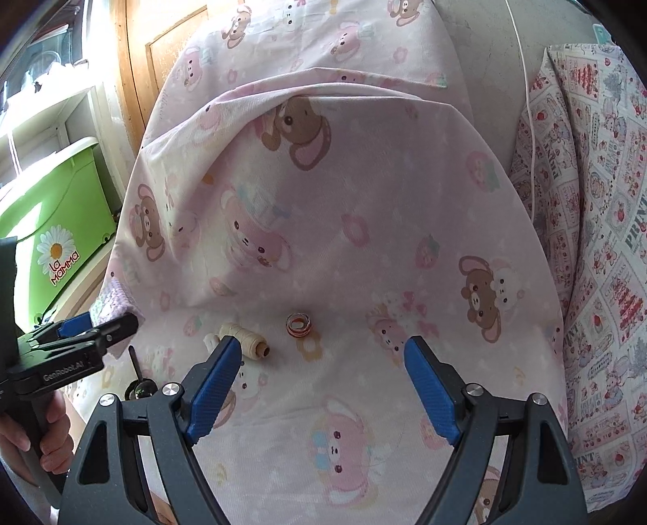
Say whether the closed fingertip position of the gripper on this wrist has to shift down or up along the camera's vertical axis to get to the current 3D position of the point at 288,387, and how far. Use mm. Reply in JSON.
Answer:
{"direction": "down", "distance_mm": 62}

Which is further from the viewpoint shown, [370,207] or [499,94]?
[499,94]

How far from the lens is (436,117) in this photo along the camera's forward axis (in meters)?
0.13

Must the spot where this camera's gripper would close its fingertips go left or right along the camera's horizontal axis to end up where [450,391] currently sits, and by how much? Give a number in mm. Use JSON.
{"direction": "right", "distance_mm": 42}

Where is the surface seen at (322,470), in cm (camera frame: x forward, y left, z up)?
(13.7, 0.1, -14.3)

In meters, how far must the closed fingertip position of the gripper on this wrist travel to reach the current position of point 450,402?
0.08

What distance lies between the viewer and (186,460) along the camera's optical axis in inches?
1.63

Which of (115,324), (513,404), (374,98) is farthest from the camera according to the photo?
(115,324)

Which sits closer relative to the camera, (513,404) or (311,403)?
(513,404)

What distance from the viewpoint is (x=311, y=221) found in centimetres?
17.9

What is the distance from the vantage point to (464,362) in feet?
0.60

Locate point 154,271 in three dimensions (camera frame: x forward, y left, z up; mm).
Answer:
(274, 223, 0)

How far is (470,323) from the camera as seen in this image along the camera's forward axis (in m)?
0.21

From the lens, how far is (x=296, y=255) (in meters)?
0.20

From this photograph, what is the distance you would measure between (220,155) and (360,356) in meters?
0.20

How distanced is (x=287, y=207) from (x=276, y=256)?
1.99 inches

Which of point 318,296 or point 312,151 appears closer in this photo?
point 312,151

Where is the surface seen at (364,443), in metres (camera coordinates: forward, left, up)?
(0.150, -0.030, -0.126)

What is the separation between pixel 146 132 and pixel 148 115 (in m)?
0.38

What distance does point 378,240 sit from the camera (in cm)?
18.2

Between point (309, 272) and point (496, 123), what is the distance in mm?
319

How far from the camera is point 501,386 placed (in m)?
0.16

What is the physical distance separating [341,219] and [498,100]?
29.4 cm

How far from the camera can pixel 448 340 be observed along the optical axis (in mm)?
205

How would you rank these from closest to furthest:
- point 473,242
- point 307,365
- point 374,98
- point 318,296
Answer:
point 374,98 < point 473,242 < point 307,365 < point 318,296

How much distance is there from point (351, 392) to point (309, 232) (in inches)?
5.19

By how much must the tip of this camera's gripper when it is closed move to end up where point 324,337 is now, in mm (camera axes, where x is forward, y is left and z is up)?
(101, 0, -25)
